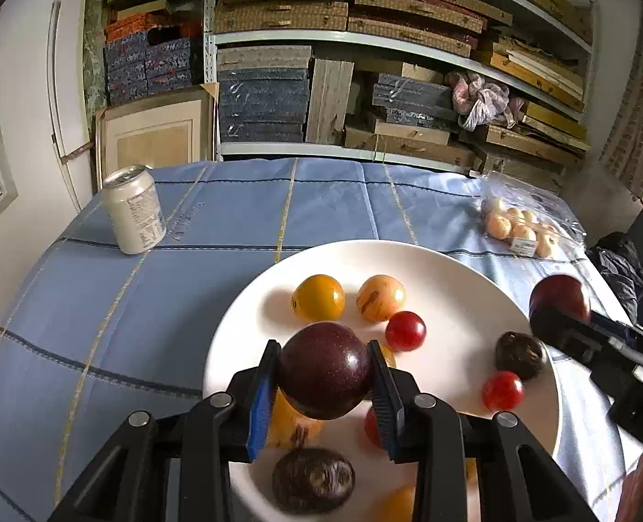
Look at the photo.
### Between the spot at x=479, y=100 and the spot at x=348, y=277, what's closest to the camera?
The spot at x=348, y=277

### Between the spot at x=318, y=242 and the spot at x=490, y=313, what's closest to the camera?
The spot at x=490, y=313

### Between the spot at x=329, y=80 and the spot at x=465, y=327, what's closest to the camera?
The spot at x=465, y=327

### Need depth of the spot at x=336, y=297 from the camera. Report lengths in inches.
Approx. 7.8 in

